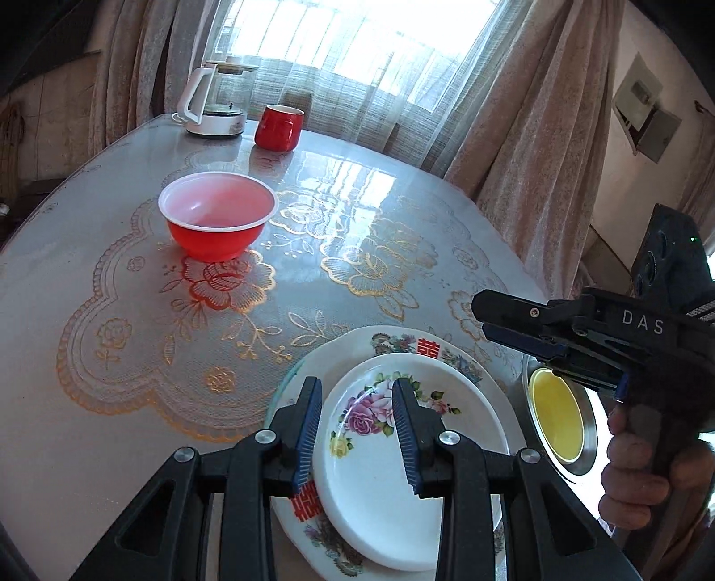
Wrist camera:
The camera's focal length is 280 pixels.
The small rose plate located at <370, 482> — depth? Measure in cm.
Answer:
15.0 cm
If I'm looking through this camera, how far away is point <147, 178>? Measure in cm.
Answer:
27.5 cm
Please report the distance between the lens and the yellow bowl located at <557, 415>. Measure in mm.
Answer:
258 mm
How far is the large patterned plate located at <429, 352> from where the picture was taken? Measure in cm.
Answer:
21.8 cm
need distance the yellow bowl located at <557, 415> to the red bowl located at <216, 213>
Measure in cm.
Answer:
47.1 cm
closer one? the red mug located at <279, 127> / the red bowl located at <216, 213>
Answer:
the red bowl
